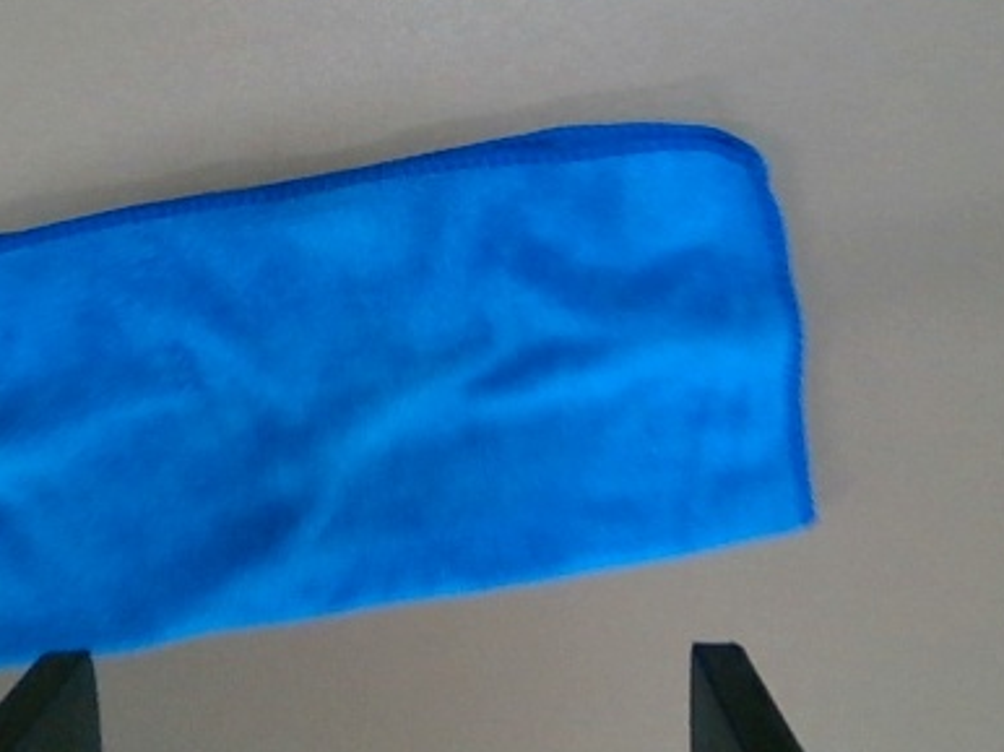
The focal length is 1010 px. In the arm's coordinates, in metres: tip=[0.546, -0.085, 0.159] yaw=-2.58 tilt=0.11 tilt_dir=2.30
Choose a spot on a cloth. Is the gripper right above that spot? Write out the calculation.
Cloth: at (487, 365)
Where the gripper would land: (413, 373)
Offset right in the picture ≈ 0.024 m
Offset up in the picture ≈ 0.002 m
Picture right, in the arm's axes = (cos(yaw), sin(yaw)) = (cos(-2.58), sin(-2.58)) = (-0.846, -0.533)
Picture up, in the arm's axes = (-sin(yaw), cos(yaw)) = (0.533, -0.846)
Move = offset right × picture right + offset up × picture up = 0.024 × (-0.846, -0.533) + 0.002 × (0.533, -0.846) = (-0.019, -0.014) m
New position = tip + move = (0.546, -0.085) + (-0.019, -0.014) = (0.527, -0.099) m
Length of the move = √((-0.019)² + (-0.014)²) = 0.024 m
Lined up (within 0.02 m)? 0.024 ≥ 0.02, so no
